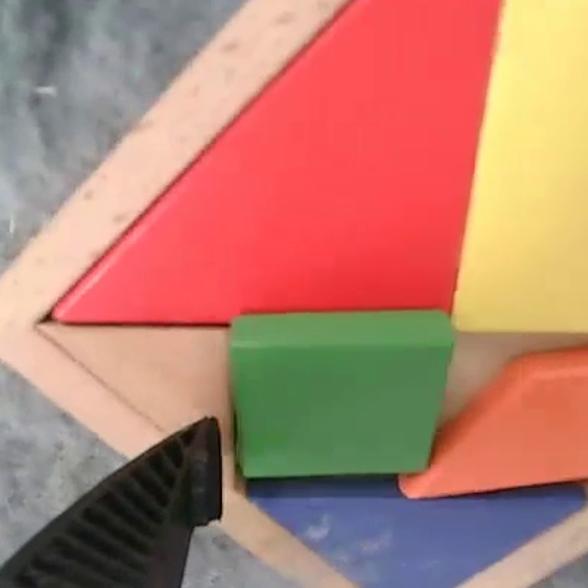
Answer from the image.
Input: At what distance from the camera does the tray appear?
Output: ~10.9 cm
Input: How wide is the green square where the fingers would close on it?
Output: ~3.9 cm
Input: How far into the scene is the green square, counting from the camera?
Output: ~12.1 cm
